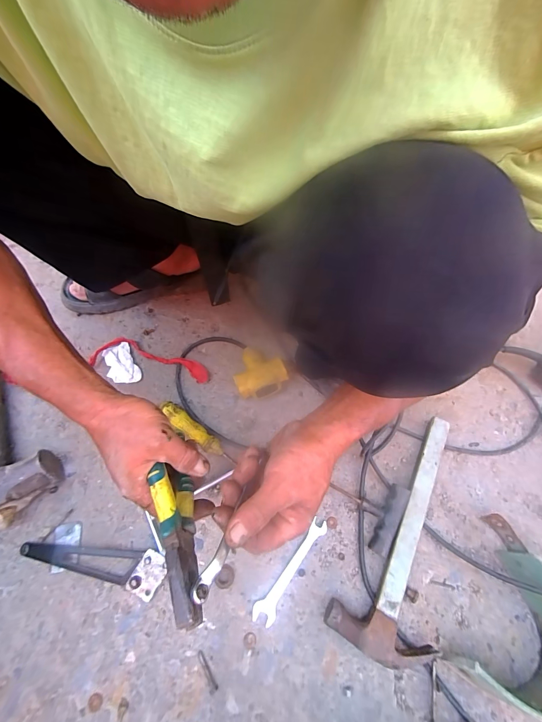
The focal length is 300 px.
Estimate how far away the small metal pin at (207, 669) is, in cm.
34.9
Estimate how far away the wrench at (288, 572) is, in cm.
40.1
